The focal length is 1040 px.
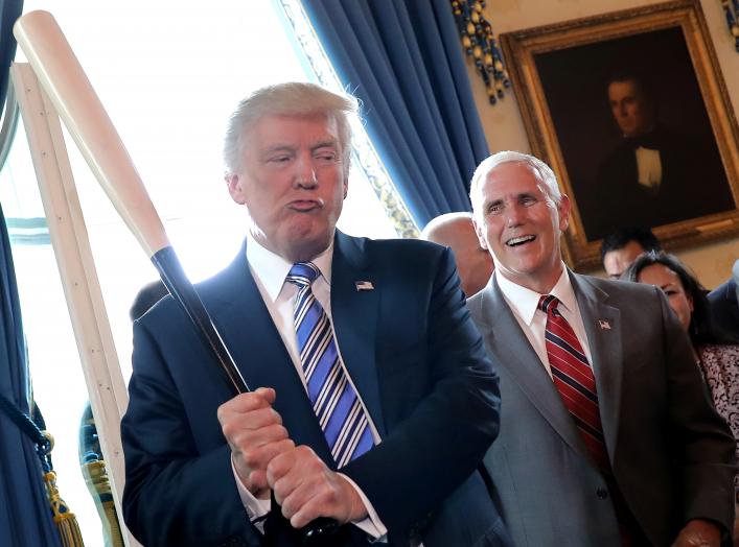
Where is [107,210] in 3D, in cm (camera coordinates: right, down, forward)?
(-112, -27, 444)

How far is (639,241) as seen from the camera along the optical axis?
208 inches

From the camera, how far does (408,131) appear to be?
529cm

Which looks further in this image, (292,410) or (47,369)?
(47,369)

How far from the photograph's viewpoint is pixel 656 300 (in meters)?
2.96

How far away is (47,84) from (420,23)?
158 inches

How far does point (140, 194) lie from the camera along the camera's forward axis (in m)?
1.74

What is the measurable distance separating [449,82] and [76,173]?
2.27 m

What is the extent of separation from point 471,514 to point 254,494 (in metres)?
0.44

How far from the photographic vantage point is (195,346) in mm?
2043

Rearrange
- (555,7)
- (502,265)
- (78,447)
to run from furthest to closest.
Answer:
(555,7) > (78,447) > (502,265)

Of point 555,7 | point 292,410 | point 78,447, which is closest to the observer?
point 292,410

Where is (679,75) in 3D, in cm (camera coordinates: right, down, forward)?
(180, -115, 603)

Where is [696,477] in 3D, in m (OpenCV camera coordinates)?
(0.86, 0.54, 2.73)

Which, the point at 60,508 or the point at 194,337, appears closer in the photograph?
the point at 194,337

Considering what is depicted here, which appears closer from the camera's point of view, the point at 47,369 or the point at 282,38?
the point at 47,369

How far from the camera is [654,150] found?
5922 millimetres

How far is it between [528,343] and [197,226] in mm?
2369

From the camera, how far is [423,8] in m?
5.53

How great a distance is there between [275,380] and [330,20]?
11.6 ft

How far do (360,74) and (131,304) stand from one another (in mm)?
1977

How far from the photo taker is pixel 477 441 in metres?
1.95

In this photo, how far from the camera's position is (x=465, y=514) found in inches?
78.8
